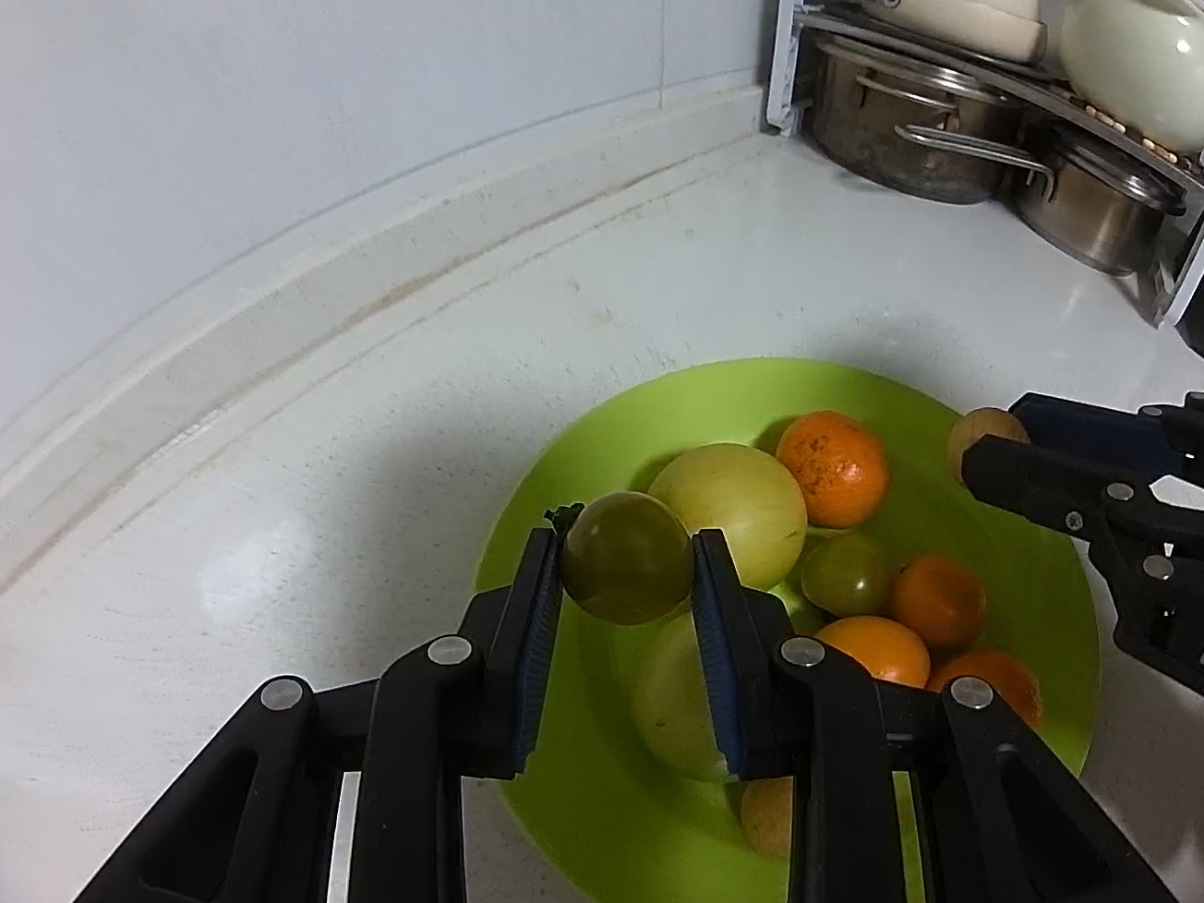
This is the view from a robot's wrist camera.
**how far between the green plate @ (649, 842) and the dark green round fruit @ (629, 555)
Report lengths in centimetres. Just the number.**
9.0

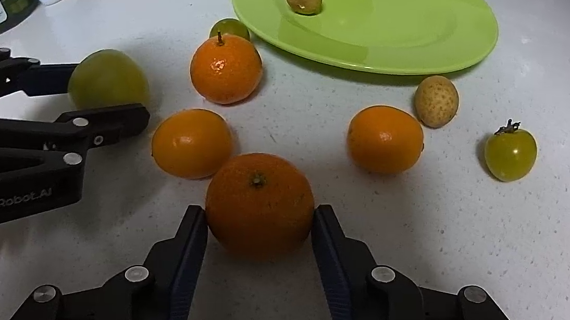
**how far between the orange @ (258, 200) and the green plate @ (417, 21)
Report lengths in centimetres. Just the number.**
20.1

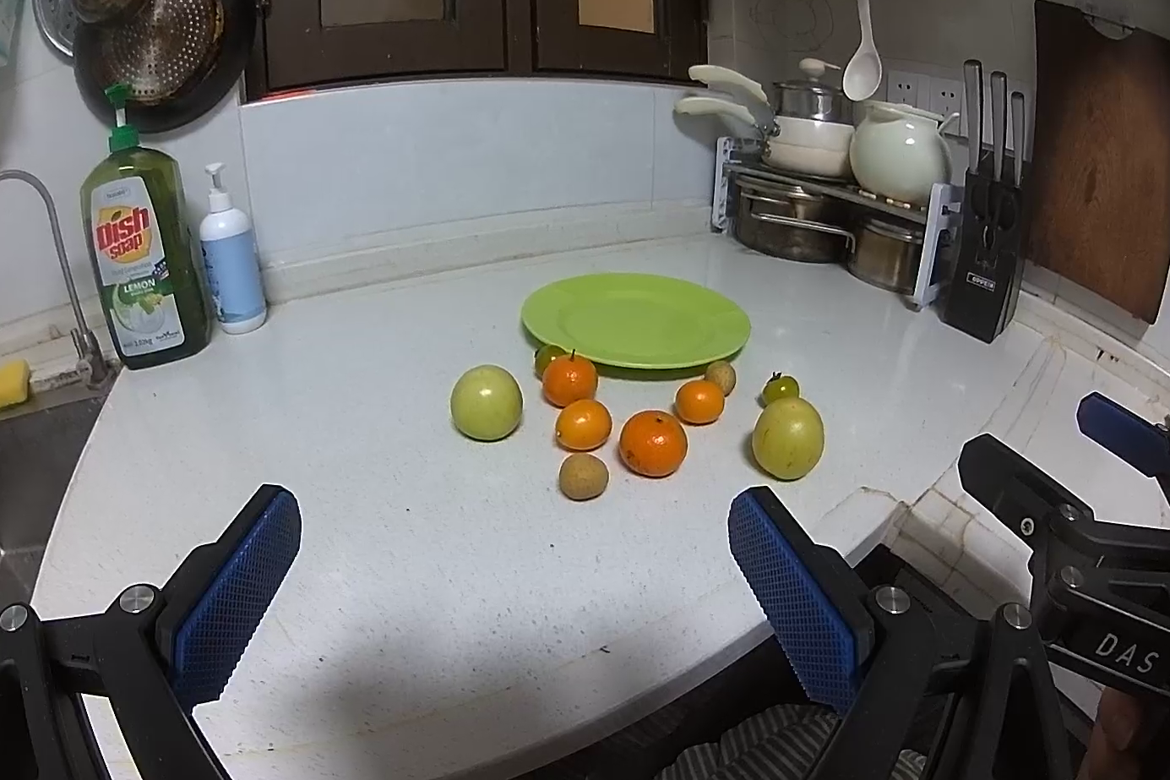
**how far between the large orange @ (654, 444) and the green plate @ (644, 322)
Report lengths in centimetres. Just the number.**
22.9

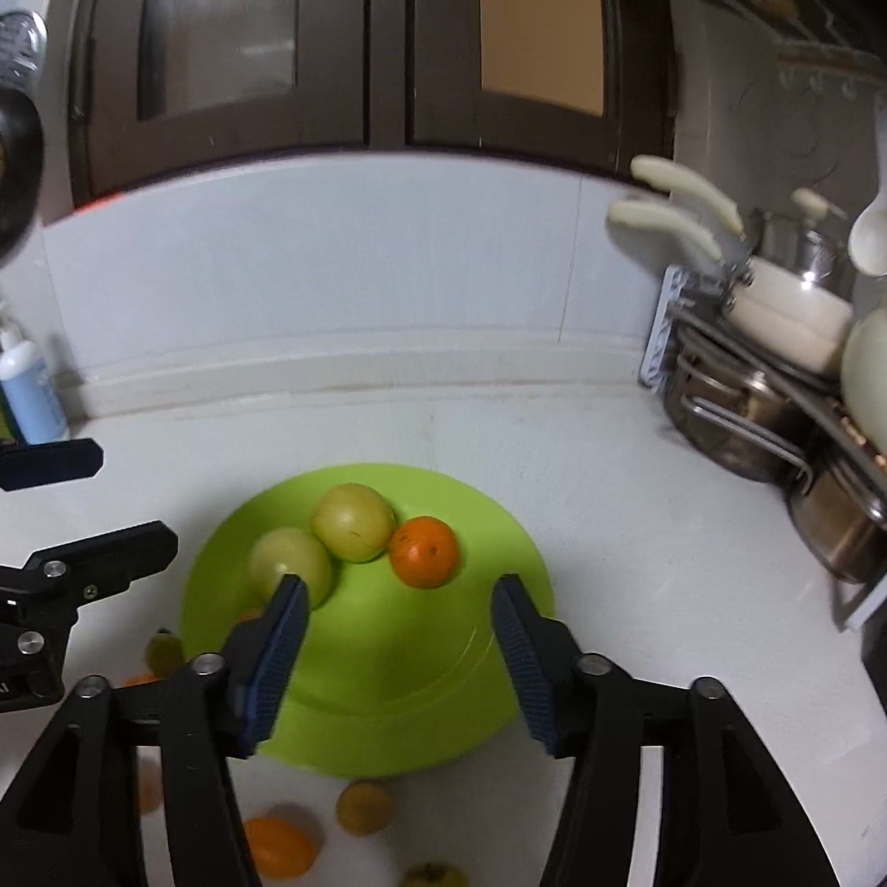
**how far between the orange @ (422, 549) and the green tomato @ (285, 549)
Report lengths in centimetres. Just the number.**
7.6

